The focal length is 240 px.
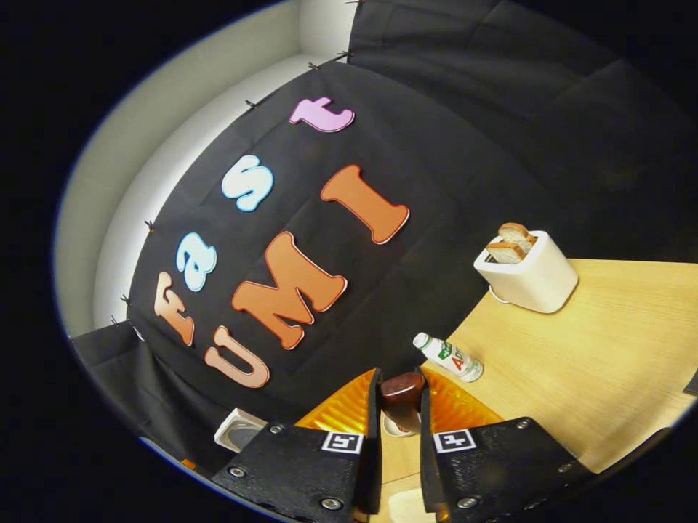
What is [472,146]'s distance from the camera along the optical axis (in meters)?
0.700

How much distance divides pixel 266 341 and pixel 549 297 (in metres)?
0.909

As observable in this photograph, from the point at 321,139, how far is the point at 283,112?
10.71 inches

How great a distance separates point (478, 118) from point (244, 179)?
0.933 m

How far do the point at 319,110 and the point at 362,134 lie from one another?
0.801ft

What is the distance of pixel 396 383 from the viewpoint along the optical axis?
111 millimetres

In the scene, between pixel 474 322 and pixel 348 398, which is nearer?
pixel 348 398

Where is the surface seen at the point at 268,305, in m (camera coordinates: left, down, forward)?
(0.300, 0.177, 0.812)

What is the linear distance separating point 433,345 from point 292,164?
79.7 centimetres

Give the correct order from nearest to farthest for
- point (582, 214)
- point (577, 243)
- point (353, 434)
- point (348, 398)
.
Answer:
1. point (353, 434)
2. point (348, 398)
3. point (582, 214)
4. point (577, 243)

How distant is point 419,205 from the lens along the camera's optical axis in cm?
74.8

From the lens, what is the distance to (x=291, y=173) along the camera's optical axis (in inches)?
30.96

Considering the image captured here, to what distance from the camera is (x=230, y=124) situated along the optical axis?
806mm

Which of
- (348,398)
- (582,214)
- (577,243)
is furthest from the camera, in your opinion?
(577,243)

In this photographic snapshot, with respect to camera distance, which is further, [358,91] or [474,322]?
[358,91]

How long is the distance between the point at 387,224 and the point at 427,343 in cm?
48.0

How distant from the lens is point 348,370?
2.641 ft

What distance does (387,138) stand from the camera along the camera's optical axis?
741 mm

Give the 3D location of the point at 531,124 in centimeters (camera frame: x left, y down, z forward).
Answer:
(-55.3, -52.7, 45.4)

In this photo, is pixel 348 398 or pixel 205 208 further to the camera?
pixel 205 208

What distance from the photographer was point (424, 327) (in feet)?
2.532

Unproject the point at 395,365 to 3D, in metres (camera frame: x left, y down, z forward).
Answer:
(-0.157, 0.442, 0.788)

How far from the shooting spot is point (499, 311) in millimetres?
502
